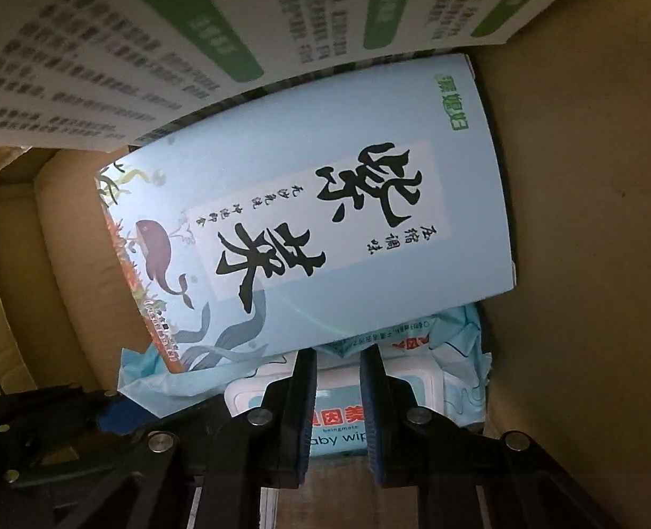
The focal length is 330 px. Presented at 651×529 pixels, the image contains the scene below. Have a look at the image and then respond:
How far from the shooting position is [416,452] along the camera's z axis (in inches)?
2.78

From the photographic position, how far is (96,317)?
0.238 meters

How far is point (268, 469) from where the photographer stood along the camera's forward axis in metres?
0.066

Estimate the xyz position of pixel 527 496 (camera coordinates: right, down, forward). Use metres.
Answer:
(0.043, 0.050, 0.047)

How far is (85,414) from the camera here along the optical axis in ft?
0.486

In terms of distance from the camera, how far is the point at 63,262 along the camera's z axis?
0.747 ft

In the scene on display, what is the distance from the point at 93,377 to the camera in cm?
25.3

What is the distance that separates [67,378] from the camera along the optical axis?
0.746 ft

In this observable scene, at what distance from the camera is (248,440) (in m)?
0.069

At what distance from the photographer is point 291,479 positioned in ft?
0.218
